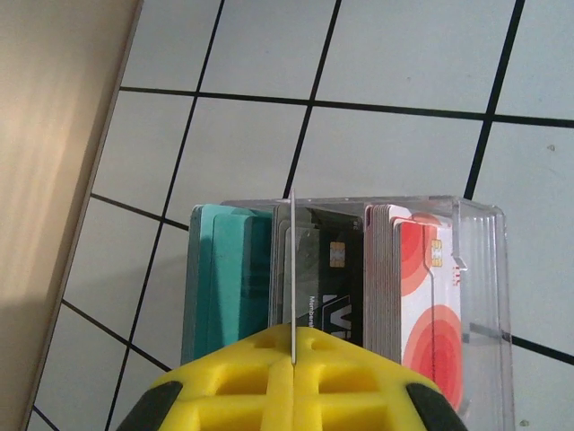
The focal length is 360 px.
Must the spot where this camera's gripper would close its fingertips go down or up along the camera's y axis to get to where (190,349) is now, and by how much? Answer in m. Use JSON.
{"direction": "down", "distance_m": 0.019}

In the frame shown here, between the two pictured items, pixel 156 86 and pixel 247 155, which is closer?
pixel 247 155

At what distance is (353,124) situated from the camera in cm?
20.7

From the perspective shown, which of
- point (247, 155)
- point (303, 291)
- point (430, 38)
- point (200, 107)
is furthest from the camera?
point (200, 107)

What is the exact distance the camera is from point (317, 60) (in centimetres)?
22.4

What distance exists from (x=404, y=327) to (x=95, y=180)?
29.7 cm

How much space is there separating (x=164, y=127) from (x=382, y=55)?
0.175 m

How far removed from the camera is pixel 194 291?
0.146 m

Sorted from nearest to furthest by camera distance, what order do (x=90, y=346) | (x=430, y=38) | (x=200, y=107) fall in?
(x=430, y=38), (x=200, y=107), (x=90, y=346)

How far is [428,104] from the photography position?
0.616ft

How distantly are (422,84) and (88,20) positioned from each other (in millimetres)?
305

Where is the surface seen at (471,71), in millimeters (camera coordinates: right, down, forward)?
(95, -75, 180)

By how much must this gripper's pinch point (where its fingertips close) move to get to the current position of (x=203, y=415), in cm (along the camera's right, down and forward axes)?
(-1.5, -0.2, -3.7)

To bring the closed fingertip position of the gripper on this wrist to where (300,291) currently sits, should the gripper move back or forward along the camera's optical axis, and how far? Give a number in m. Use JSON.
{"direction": "forward", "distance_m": 0.051}

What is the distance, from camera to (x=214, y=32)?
273 mm

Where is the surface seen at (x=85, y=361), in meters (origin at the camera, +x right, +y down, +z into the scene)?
(-0.167, 0.120, 0.294)

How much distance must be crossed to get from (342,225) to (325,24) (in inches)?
5.69

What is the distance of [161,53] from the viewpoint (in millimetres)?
298

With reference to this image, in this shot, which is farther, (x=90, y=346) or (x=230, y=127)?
(x=90, y=346)

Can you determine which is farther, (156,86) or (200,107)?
(156,86)

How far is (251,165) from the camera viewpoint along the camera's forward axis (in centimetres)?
23.8

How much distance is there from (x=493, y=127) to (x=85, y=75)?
13.42 inches

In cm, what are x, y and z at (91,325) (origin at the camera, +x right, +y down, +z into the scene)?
(-16.3, 9.1, 29.6)

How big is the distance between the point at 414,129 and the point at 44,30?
0.312 metres

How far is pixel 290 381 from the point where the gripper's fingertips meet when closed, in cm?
2.9

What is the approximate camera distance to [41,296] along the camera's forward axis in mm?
341

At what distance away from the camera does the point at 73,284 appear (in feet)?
1.035
